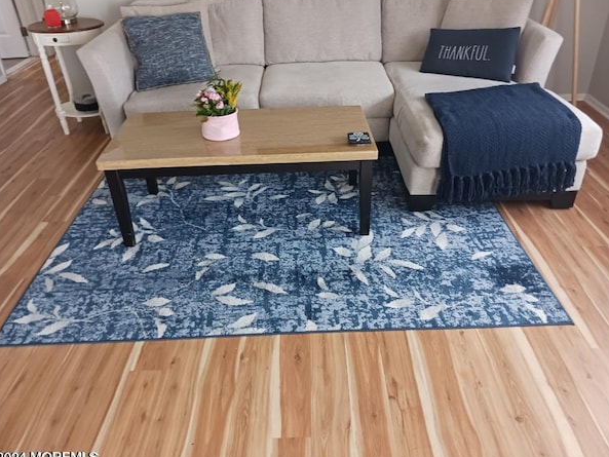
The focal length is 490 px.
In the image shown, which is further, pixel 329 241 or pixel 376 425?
pixel 329 241

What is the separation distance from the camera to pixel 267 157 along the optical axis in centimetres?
202

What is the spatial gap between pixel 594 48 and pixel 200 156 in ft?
10.3

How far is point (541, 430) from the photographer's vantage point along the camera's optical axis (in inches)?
56.6

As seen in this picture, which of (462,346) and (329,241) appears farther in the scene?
(329,241)

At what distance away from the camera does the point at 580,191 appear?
263cm

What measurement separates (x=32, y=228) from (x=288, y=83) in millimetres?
1598

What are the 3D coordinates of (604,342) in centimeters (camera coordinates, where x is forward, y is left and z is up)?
(172, -107, -41)

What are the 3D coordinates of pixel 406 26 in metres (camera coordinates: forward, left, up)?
(3.19, -0.67, 1.33)

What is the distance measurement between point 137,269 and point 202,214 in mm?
503

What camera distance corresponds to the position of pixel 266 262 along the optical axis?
217 centimetres

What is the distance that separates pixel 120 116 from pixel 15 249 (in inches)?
37.0

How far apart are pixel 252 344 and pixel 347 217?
3.07ft

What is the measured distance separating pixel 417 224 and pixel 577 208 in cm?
85

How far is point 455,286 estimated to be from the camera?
1.99 metres

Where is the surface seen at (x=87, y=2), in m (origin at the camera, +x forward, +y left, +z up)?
(3.41, 1.50, 1.57)

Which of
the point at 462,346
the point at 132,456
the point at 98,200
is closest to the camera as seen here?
the point at 132,456

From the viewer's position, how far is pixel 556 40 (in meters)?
2.70

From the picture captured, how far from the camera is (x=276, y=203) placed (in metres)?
2.60

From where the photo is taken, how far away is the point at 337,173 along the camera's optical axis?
2.89 m

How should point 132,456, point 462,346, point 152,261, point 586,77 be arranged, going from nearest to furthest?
1. point 132,456
2. point 462,346
3. point 152,261
4. point 586,77

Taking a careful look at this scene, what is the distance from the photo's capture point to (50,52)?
18.0 ft

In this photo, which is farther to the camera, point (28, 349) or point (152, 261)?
point (152, 261)
